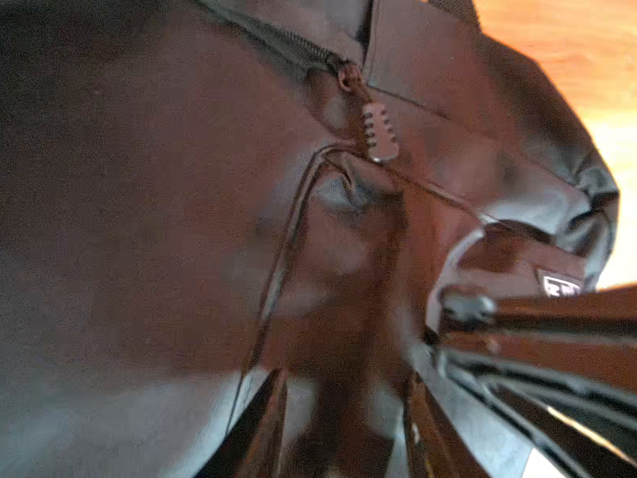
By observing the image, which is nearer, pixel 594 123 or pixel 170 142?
pixel 170 142

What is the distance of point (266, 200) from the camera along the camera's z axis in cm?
12.8

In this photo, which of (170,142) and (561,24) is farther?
(561,24)

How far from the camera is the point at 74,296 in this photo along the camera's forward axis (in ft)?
0.33

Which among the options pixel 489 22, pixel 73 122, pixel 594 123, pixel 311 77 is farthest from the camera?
pixel 594 123

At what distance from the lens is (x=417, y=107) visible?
5.40 inches

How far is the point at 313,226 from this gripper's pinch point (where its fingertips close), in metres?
0.07

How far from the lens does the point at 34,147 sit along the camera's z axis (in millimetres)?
97

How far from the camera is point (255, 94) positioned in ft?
0.37

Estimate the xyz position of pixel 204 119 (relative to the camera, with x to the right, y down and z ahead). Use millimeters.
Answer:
(-44, -44, 108)

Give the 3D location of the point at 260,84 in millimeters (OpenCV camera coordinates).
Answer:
(-24, -62, 115)

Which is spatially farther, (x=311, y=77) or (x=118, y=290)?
(x=311, y=77)

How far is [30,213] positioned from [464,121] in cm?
19.3

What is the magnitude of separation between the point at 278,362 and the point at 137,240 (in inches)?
2.95

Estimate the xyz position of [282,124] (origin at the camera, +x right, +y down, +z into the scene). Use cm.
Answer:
(-1.6, -5.0, 12.4)

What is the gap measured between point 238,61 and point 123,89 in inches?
1.72

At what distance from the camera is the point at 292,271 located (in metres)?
0.13

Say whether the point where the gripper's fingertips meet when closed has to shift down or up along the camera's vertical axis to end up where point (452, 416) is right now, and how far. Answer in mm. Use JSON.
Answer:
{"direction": "down", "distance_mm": 23}

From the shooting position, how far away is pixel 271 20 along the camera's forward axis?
0.386ft

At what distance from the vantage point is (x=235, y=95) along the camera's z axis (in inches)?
4.38

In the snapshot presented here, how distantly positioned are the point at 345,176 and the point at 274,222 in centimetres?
4.0

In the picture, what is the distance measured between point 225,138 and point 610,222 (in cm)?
24.0

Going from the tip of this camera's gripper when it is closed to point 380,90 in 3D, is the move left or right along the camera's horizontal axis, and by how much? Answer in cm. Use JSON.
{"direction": "right", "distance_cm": 2.5}

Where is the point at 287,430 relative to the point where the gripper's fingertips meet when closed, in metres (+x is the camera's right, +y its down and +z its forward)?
(-0.020, 0.028, 0.023)

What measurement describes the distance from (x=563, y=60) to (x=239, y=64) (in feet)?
0.76

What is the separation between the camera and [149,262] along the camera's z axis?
0.10 metres

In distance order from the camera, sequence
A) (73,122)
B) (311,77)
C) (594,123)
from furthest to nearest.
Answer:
(594,123) > (311,77) > (73,122)
